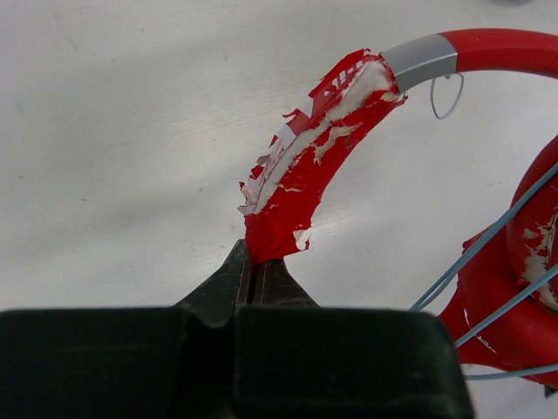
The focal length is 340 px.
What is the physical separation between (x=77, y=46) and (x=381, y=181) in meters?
0.299

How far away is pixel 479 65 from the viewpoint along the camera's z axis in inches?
3.64

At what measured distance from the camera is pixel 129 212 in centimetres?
29.0

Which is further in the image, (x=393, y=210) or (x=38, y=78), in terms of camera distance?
(x=393, y=210)

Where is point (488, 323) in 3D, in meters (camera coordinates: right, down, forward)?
(0.094, 0.048, 0.147)

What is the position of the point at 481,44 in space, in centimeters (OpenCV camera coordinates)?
(5.6, -4.5, 9.1)

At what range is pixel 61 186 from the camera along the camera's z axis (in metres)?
0.274

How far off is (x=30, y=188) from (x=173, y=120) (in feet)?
0.407

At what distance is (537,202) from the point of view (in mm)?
128

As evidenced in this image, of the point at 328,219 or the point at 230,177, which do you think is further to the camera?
the point at 328,219

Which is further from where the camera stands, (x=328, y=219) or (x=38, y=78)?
(x=328, y=219)

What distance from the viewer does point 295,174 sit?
10.1 cm

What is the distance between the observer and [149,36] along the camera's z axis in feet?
0.917

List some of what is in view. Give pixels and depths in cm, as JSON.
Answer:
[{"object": "headband", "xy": [313, 157], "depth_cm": 9.8}]

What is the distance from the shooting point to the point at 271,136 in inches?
12.54

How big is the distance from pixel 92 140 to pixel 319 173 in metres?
0.241

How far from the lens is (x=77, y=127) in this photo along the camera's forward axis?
272 millimetres

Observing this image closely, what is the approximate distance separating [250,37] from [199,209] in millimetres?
161
